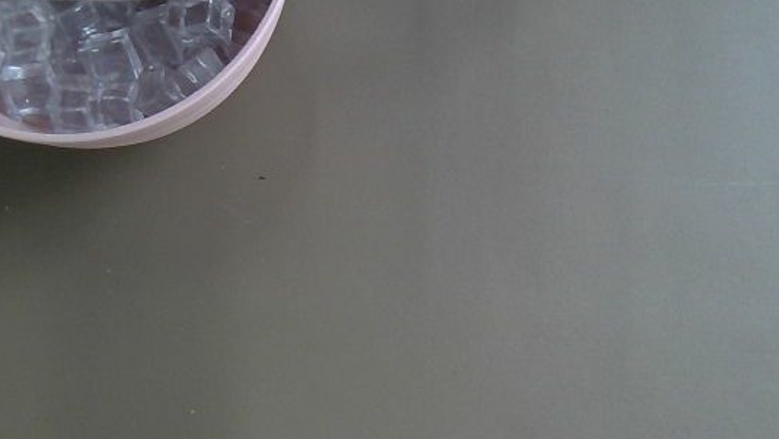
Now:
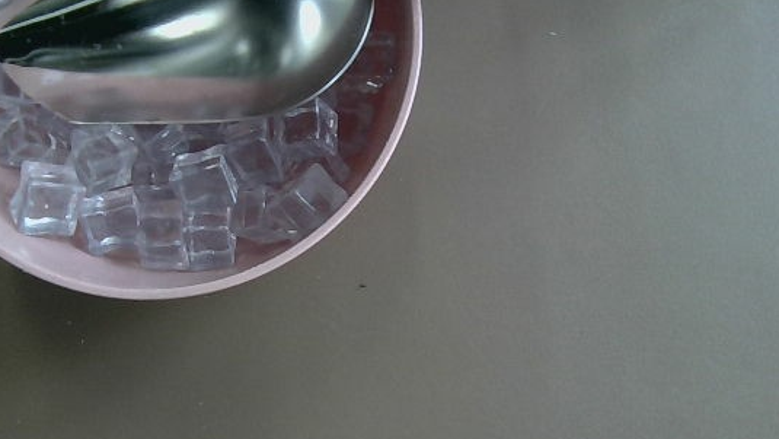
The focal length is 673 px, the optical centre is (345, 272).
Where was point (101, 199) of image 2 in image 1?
[21, 69]
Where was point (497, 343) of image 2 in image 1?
[377, 237]
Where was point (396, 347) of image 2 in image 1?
[287, 234]
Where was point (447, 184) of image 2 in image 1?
[345, 93]
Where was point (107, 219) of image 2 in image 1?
[26, 89]
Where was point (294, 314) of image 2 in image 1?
[198, 198]
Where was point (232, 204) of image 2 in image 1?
[134, 80]
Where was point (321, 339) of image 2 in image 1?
[220, 222]
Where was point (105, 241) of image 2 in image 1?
[24, 111]
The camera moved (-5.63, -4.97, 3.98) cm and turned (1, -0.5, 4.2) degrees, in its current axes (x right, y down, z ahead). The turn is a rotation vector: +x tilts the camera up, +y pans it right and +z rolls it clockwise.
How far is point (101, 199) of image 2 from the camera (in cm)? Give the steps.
Match in image 1: (21, 69)
Lens distortion: small
With the camera's turn undone = (21, 69) rotated by (-1, 0.5, -4.2) degrees = (16, 106)
Shift in y = 106 - 199 = -93 px
Pixels from centre = 106 - 272 = -166 px
Depth = (focal length * move down - pixels from centre * move ahead) / shift = (673 * (-4.97) - (-166) * 3.98) / (-93) = (-3344.81 - (-660.68)) / (-93) = -2684.13 / (-93) = 28.9 cm
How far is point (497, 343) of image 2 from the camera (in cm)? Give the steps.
Match in image 1: (377, 237)
Lens distortion: small
With the camera's turn undone = (377, 237) rotated by (-1, 0.5, -4.2) degrees = (381, 246)
Shift in x = 381 - 497 = -116 px
Pixels from centre = 381 - 345 = 36 px
Depth = (focal length * move right - pixels from centre * move ahead) / shift = (673 * (-5.63) - 36 * 3.98) / (-116) = (-3788.99 - 143.28) / (-116) = -3932.27 / (-116) = 33.9 cm
